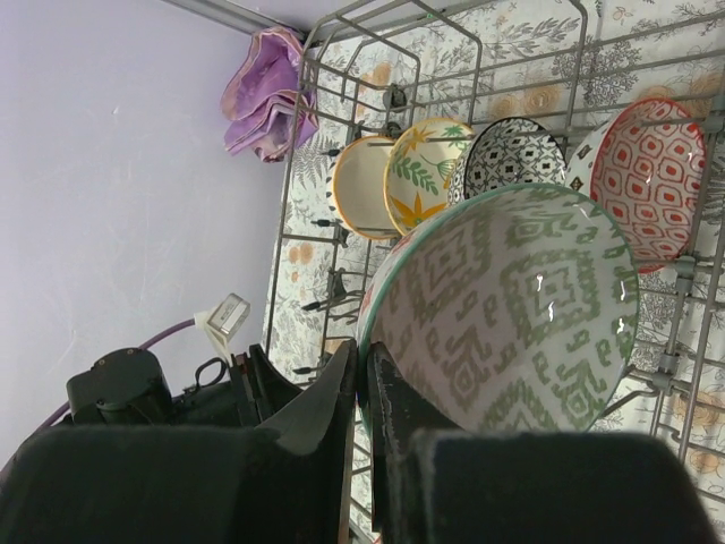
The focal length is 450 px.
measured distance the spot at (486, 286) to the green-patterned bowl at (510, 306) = 1.6 centimetres
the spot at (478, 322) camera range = 19.4 centimetres
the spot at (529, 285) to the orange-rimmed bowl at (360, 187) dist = 28.8 centimetres
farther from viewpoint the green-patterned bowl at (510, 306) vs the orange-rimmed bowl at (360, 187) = the orange-rimmed bowl
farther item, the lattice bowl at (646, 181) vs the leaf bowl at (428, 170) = the leaf bowl
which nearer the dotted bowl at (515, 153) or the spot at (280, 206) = the dotted bowl at (515, 153)
